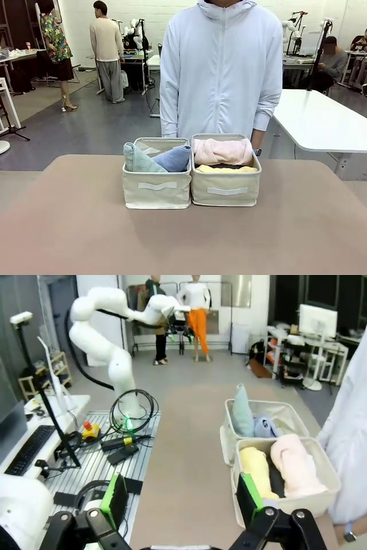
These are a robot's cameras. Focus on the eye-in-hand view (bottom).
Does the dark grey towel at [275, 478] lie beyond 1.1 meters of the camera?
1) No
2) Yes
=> 1
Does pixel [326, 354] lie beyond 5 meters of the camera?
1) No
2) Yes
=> 1
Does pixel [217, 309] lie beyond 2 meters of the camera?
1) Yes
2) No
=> 1
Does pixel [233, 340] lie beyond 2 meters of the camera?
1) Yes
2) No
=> 1
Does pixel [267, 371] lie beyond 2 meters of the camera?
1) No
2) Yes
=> 2
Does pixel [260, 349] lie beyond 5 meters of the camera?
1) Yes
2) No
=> 2
